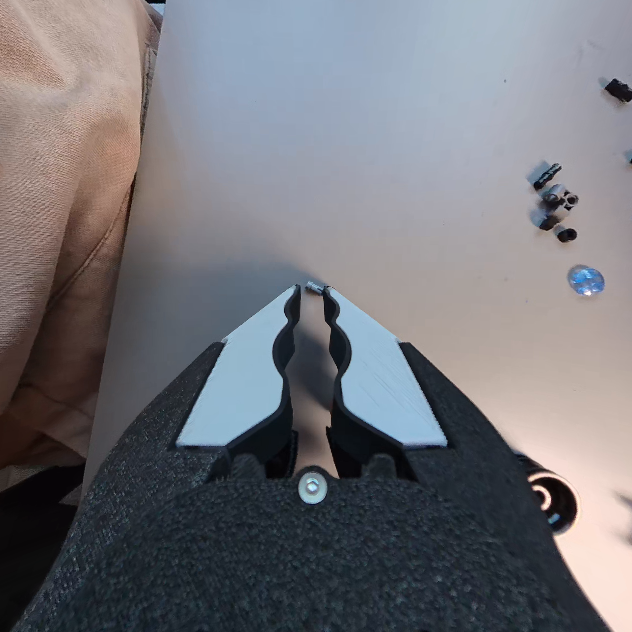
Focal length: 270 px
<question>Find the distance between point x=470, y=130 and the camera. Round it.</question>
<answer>0.16 m</answer>
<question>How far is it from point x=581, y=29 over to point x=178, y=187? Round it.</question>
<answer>0.27 m</answer>
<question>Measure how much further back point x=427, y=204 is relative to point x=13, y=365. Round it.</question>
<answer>0.04 m</answer>
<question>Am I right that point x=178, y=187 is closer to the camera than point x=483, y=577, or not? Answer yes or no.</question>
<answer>No</answer>
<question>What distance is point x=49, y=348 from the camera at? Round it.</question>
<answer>0.15 m</answer>
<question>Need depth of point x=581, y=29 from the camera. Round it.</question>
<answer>0.16 m</answer>
